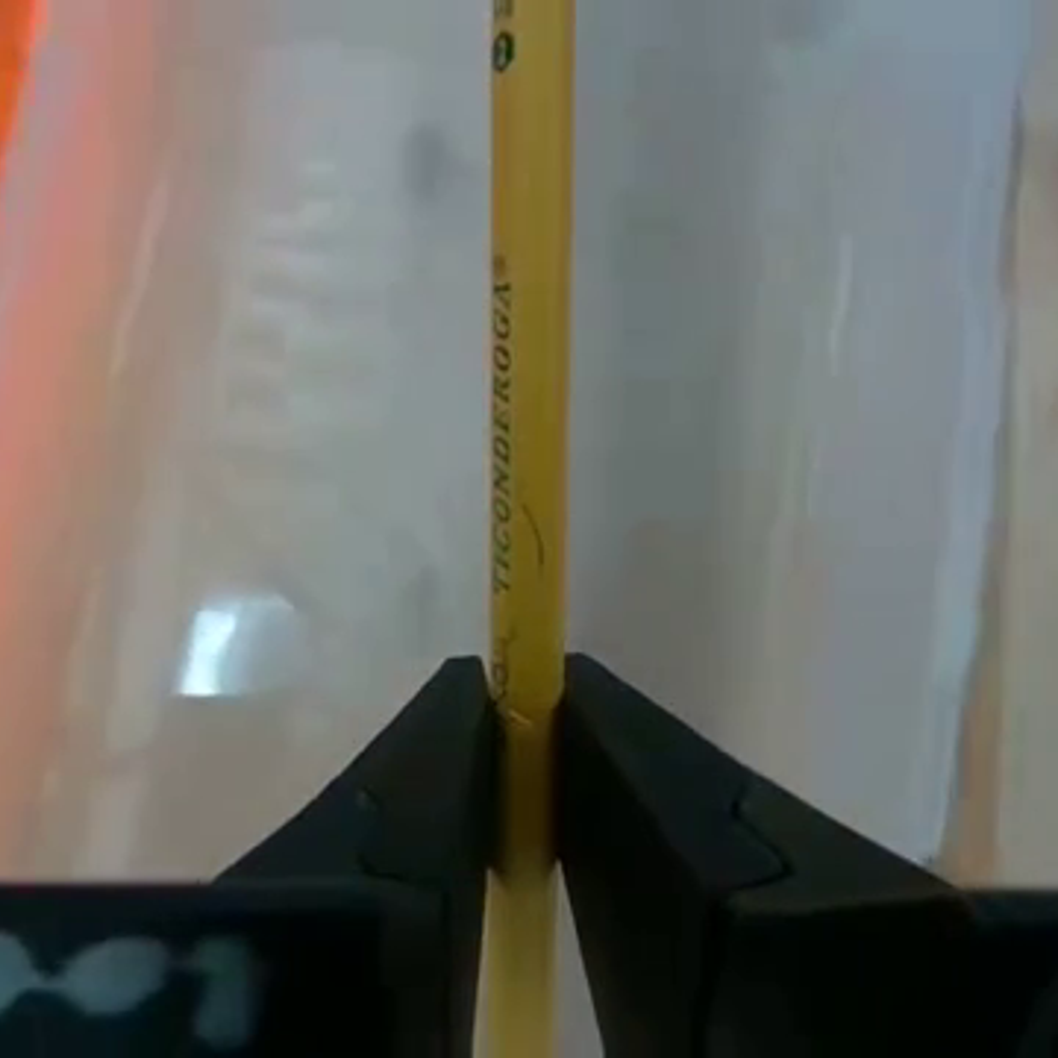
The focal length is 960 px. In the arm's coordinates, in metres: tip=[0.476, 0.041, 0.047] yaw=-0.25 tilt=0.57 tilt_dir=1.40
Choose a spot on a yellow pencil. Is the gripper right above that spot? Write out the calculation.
Yellow pencil: at (521, 415)
Spot straight below the gripper: (520, 718)
Gap right in the image ~ -0.001 m
Gap up in the image ~ 0.025 m
Image right, in the arm's axes = (cos(yaw), sin(yaw)) = (cos(-0.25), sin(-0.25)) = (0.969, -0.247)
Image up, in the arm's axes = (-sin(yaw), cos(yaw)) = (0.247, 0.969)
Move = gap right * image right + gap up * image up = -0.001 * (0.969, -0.247) + 0.025 * (0.247, 0.969) = (0.005, 0.024) m
New position = tip + move = (0.476, 0.041) + (0.005, 0.024) = (0.481, 0.065) m
Length of the move = sqrt(0.005**2 + 0.024**2) = 0.025 m
Lined up (within 0.02 m)? 0.025 >= 0.02, so no
